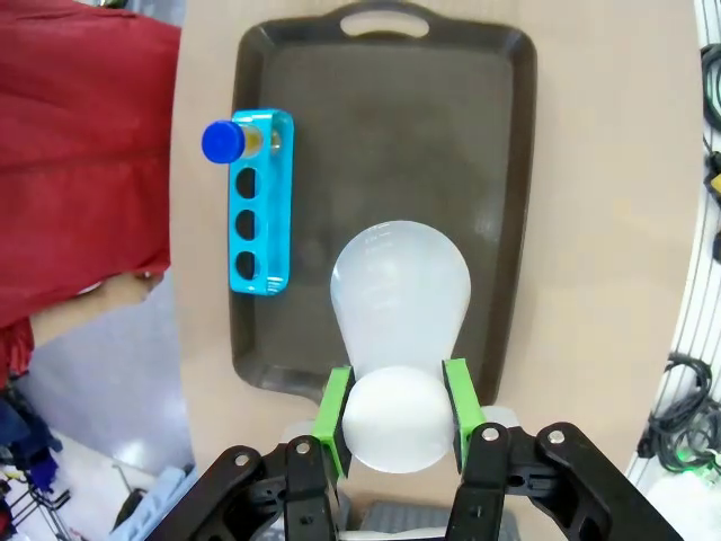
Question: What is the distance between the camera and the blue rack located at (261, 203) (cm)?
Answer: 35.4 cm

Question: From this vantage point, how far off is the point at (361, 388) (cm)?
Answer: 12.4 cm

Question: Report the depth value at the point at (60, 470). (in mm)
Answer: 2096 mm

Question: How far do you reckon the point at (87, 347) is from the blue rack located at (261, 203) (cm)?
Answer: 191.4 cm

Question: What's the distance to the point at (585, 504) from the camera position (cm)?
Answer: 7.8 cm

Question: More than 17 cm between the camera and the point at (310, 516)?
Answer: no

